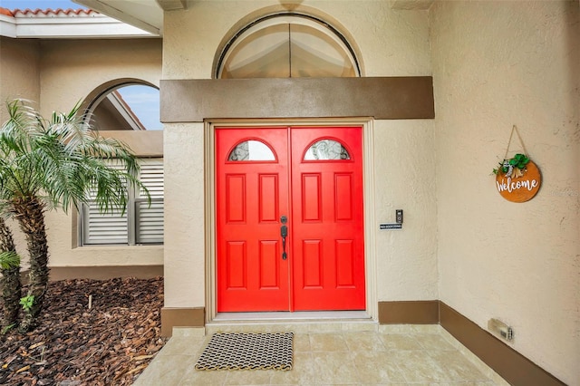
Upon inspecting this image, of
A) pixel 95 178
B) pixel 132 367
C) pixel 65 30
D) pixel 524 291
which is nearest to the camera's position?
pixel 524 291

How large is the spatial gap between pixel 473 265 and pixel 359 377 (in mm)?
1487

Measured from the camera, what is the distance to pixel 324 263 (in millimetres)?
3201

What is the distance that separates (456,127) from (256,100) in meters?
2.18

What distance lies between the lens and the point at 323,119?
311cm

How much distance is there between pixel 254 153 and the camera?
3242 mm

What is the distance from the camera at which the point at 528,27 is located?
6.28 ft

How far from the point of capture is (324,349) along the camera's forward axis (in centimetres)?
263

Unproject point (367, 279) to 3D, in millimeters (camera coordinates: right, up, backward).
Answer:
(933, -1042, -3123)

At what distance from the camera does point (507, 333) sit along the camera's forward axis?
2078 mm

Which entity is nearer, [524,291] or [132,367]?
[524,291]

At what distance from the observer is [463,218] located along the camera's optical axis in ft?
8.55

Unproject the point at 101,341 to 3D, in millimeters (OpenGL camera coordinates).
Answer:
(-2025, -1595, -2793)

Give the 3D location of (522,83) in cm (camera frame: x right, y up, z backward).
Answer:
(176, 83, -197)

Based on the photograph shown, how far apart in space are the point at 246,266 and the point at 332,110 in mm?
2139

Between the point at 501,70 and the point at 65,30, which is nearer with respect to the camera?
the point at 501,70

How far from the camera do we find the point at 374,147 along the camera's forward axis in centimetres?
303

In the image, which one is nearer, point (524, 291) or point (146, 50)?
point (524, 291)

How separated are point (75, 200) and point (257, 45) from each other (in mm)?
2733

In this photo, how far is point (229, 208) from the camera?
126 inches

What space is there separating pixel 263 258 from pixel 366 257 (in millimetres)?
1262

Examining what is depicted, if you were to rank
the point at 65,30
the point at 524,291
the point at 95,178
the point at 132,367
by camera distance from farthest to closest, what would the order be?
the point at 65,30
the point at 95,178
the point at 132,367
the point at 524,291

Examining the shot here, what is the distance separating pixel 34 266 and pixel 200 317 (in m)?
1.98
